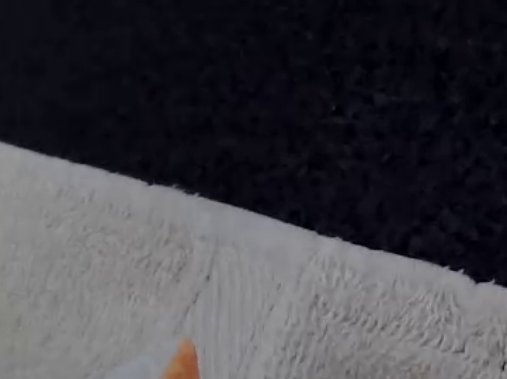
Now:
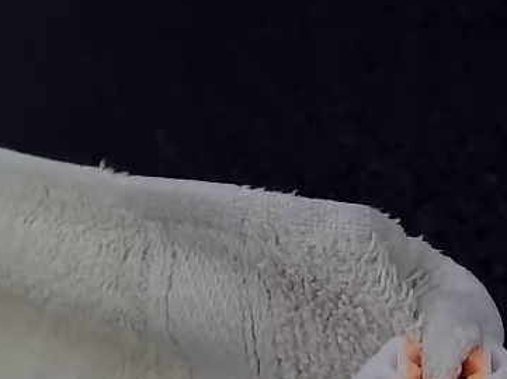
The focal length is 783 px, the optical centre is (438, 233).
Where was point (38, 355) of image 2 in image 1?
out of view
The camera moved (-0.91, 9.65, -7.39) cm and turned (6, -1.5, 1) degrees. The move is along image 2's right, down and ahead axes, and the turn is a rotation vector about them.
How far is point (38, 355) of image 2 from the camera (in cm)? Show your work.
Same point in image 1: out of view, so can't triangulate
Estimated depth ~ 15.9 cm
